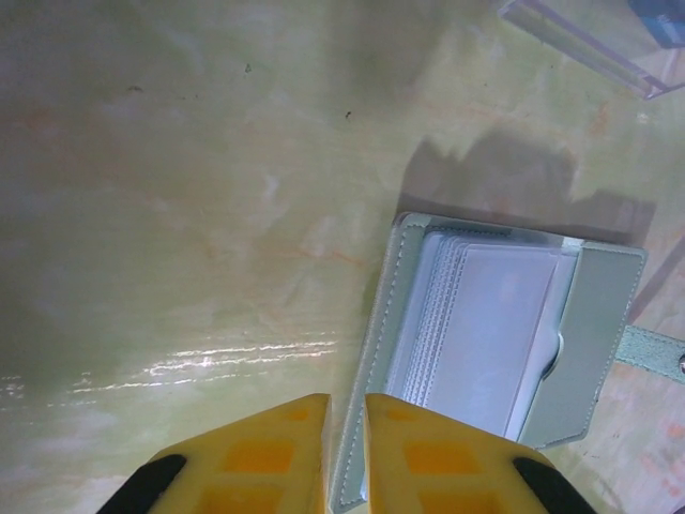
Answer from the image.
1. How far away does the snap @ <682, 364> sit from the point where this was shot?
roughly 208 mm
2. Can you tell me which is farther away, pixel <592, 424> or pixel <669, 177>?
pixel <592, 424>
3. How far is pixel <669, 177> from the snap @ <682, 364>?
roughly 94 mm
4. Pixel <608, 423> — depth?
roughly 258 mm
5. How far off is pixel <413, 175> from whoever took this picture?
roughly 128 mm
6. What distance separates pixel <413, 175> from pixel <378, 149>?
roughly 15 mm
